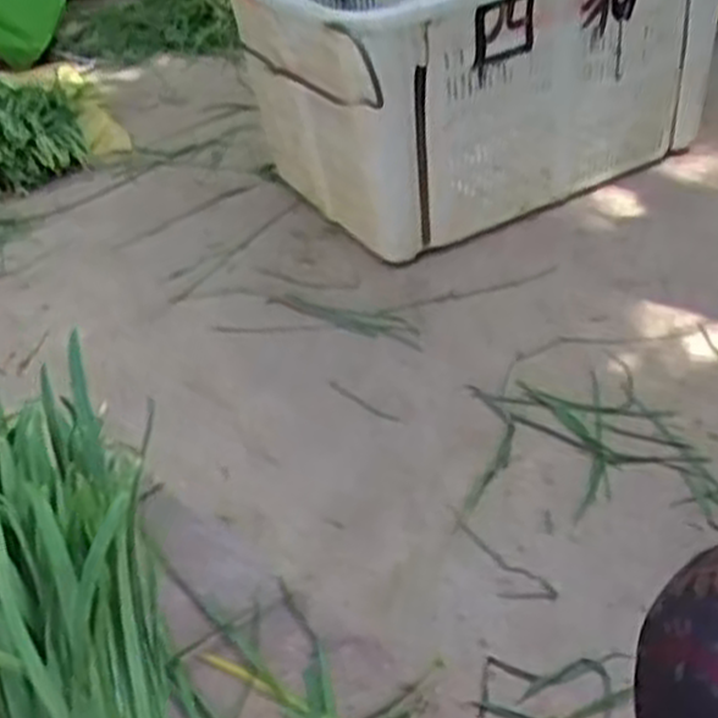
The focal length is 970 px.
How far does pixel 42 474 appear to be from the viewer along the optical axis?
354mm

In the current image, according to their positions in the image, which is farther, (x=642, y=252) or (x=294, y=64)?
(x=642, y=252)

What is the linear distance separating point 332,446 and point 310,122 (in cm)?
42.3

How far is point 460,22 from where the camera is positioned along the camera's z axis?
3.559 ft

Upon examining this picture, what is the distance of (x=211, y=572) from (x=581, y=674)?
353mm

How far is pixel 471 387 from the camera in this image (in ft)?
3.789

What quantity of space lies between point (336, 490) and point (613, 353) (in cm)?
39.3

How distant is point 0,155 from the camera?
156.4 centimetres

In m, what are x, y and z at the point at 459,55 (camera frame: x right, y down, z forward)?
(0.114, -0.341, 1.096)

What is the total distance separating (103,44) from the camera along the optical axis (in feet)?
6.326

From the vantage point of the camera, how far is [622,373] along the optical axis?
1155 millimetres

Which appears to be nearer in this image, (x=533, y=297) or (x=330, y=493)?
(x=330, y=493)

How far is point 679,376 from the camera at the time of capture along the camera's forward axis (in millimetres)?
1149

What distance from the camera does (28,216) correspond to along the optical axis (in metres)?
1.538

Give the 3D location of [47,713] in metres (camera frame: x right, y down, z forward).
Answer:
(-0.098, 0.112, 0.312)

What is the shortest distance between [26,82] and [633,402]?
1229 millimetres

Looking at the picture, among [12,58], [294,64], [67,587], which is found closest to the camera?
[67,587]

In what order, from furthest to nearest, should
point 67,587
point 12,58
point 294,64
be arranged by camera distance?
point 12,58, point 294,64, point 67,587

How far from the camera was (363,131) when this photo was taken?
1173 millimetres

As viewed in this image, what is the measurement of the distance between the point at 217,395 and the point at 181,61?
0.907m

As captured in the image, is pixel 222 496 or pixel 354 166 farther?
pixel 354 166

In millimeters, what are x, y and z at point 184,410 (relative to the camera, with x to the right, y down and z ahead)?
(-199, 60, 1135)

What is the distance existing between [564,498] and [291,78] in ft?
1.991
